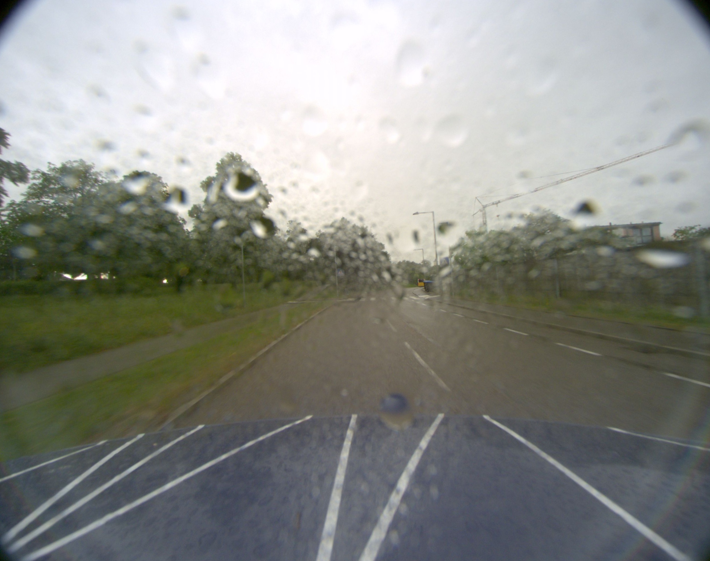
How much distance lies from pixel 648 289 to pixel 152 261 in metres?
29.1

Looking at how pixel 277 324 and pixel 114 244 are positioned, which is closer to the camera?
pixel 277 324

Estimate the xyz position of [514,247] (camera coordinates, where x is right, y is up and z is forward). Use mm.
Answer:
(10048, 2046, 16167)

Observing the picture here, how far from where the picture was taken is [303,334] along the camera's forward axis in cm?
867

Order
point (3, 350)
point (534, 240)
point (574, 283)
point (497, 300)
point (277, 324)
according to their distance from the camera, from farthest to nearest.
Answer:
point (534, 240) → point (497, 300) → point (574, 283) → point (277, 324) → point (3, 350)

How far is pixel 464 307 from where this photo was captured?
15.0 meters

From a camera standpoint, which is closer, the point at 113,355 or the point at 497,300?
the point at 113,355

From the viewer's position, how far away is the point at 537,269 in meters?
13.5

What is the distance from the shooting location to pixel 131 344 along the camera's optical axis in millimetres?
7580

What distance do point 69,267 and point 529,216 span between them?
32623mm

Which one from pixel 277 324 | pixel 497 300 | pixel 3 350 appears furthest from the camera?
pixel 497 300

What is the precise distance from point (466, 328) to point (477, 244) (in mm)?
20777

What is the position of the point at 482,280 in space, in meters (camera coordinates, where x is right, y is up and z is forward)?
(9.58, -0.05, 19.26)

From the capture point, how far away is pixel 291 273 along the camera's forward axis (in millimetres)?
52810

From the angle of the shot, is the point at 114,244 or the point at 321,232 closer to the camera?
the point at 114,244

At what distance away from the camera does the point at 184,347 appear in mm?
7473

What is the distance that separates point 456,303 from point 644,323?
9.65 m

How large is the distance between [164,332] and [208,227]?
66.5 feet

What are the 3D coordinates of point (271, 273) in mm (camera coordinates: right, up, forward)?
(-15104, 1277, 46308)

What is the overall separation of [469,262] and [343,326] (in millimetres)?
24536

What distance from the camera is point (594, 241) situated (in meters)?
13.8

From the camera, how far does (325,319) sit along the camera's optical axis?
12.5 meters

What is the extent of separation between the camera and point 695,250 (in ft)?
23.7
